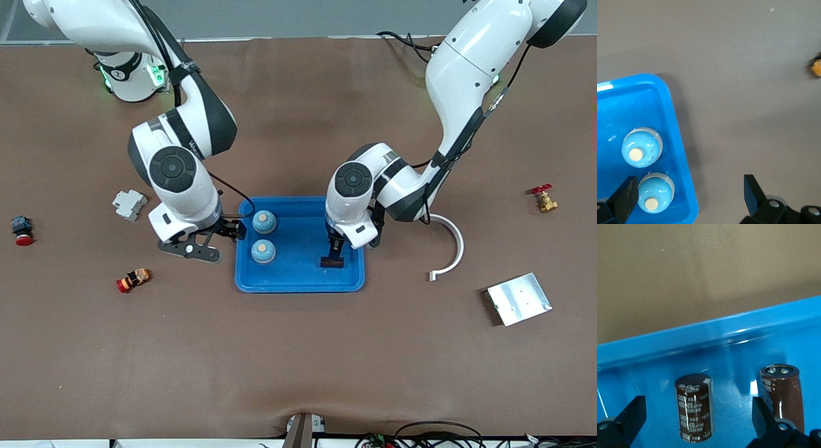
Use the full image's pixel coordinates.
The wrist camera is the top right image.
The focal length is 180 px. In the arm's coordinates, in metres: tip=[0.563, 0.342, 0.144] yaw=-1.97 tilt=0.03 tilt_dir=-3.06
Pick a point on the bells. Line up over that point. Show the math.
Bells: pixel (642, 147)
Where the gripper would land: (694, 135)
Offset right in the image ~ -0.077 m
Offset up in the image ~ -0.006 m
Image right, in the arm's axes = (cos(yaw), sin(yaw)) = (cos(-1.97), sin(-1.97)) = (-0.389, -0.921)
Image up, in the arm's axes = (-sin(yaw), cos(yaw)) = (0.921, -0.389)
Move = offset right * image right + offset up * image up = -0.077 * (-0.389, -0.921) + (-0.006) * (0.921, -0.389) = (0.024, 0.073) m
New position = tip + move = (0.563, 0.342) + (0.024, 0.073) = (0.587, 0.415) m
Distance to move = sqrt(0.024**2 + 0.073**2) = 0.077 m
Lined up to begin with (within 0.02 m)? 0.077 >= 0.02, so no
